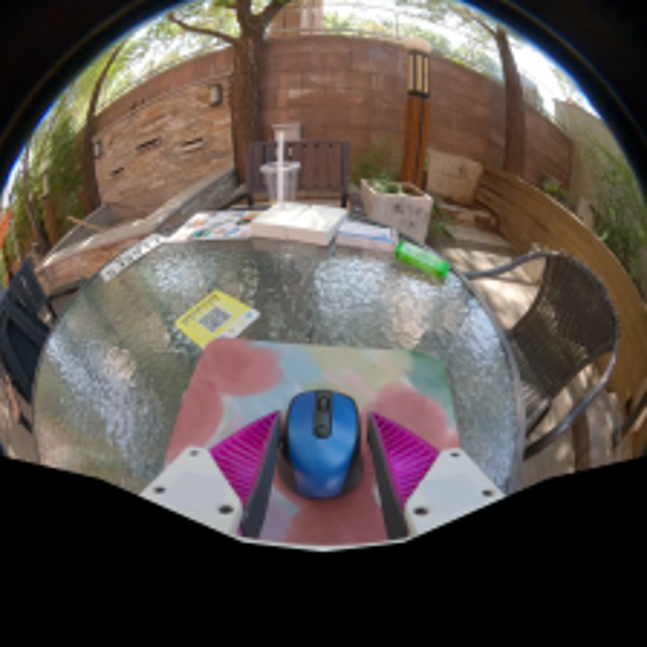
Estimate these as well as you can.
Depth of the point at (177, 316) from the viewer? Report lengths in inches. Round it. The point at (177, 316) is at a depth of 11in.
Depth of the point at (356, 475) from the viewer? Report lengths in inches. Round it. The point at (356, 475) is at a depth of 6in.
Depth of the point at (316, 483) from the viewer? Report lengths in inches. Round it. The point at (316, 483) is at a depth of 5in.
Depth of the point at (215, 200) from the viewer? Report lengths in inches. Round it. The point at (215, 200) is at a depth of 85in.
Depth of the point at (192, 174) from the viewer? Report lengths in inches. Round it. The point at (192, 174) is at a depth of 100in.
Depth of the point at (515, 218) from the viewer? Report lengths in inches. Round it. The point at (515, 218) is at a depth of 81in.
